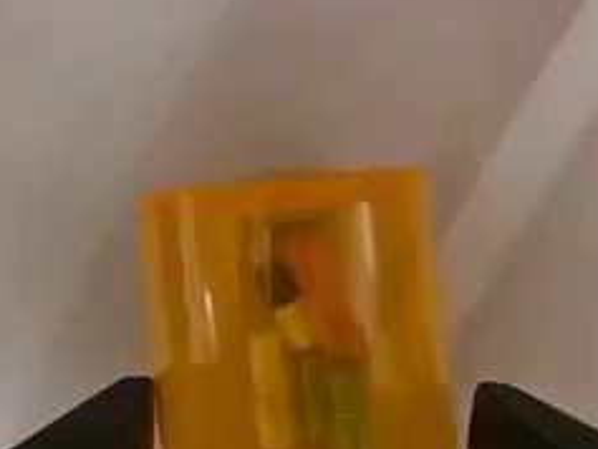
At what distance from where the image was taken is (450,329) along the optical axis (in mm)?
131

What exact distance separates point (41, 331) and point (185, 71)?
0.047 m

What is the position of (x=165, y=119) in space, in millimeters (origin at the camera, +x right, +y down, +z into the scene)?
(-20, -16, 124)

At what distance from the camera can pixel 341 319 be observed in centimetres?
10.3

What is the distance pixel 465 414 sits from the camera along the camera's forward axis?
132 millimetres

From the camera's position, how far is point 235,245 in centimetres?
10.1

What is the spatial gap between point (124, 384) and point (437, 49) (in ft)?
0.219

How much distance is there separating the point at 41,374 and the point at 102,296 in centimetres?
1.7

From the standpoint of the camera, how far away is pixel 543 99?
0.414ft

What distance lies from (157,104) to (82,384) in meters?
0.047

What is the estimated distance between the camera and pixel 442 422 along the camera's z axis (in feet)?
0.367

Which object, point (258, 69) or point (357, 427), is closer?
point (357, 427)

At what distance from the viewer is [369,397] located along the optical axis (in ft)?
0.339

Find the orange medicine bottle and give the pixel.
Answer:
(309, 412)

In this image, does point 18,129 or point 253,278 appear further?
point 18,129

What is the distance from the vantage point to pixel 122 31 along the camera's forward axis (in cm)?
12.1

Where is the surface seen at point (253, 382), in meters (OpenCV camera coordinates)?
(-0.006, 0.020, 0.101)
